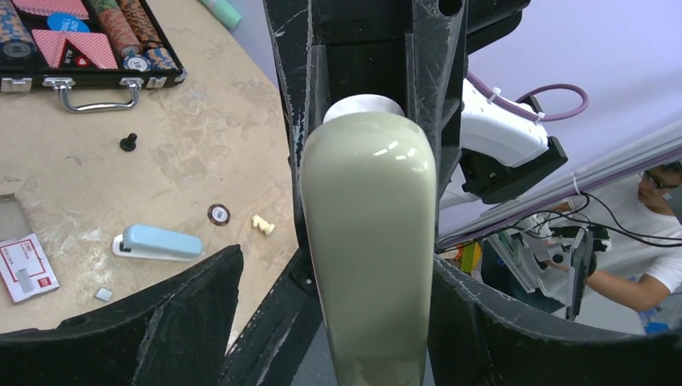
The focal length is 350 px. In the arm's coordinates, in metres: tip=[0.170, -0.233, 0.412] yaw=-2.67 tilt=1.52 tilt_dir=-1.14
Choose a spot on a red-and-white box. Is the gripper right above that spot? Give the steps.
Red-and-white box: pixel (26, 273)
Spot straight below the gripper: (96, 378)
Gap right in the image ≈ -0.104 m
Gap up in the image ≈ 0.088 m
Image right, in the arm's axes = (cos(yaw), sin(yaw)) = (cos(-2.67), sin(-2.67)) = (-0.891, -0.454)
Image up, in the arm's axes = (-sin(yaw), cos(yaw)) = (0.454, -0.891)
Move = gap right * image right + gap up * image up = -0.104 * (-0.891, -0.454) + 0.088 * (0.454, -0.891) = (0.133, -0.031) m
Target = tip + move = (0.170, -0.233) + (0.133, -0.031) = (0.303, -0.264) m
Length of the move = sqrt(0.133^2 + (-0.031)^2) = 0.137 m
Lined up (within 0.02 m)? 0.137 >= 0.02, so no
